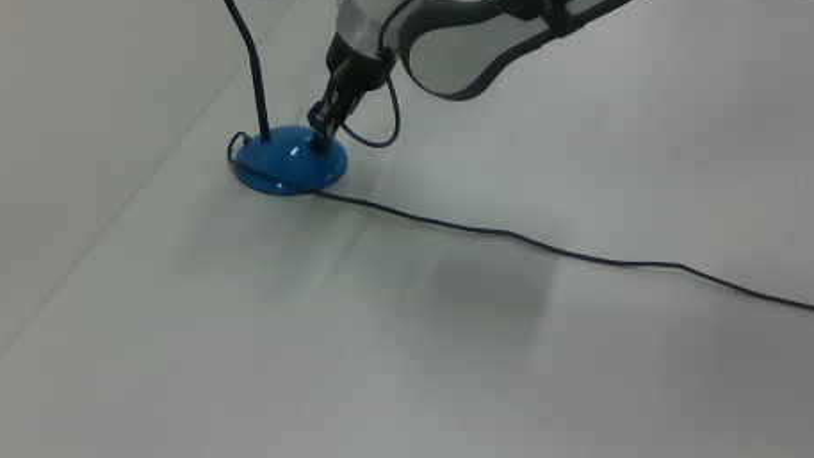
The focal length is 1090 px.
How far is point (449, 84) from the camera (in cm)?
100.5
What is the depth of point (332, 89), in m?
1.19
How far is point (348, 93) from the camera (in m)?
1.20
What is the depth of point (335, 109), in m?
1.21
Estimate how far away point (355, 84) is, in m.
1.18
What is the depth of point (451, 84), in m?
1.00
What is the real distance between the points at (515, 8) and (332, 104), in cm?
29.6
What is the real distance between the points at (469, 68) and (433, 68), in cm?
3.3
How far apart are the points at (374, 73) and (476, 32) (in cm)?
20.9
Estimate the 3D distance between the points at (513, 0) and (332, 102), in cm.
29.8
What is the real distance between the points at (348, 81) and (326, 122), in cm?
5.2
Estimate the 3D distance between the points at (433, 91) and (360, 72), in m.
0.16
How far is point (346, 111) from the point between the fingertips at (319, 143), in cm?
8.7
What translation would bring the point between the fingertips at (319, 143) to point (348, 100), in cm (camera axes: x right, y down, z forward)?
2.9, -4.1, -8.9
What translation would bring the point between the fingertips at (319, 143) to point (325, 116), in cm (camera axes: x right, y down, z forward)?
0.2, -2.1, -10.5
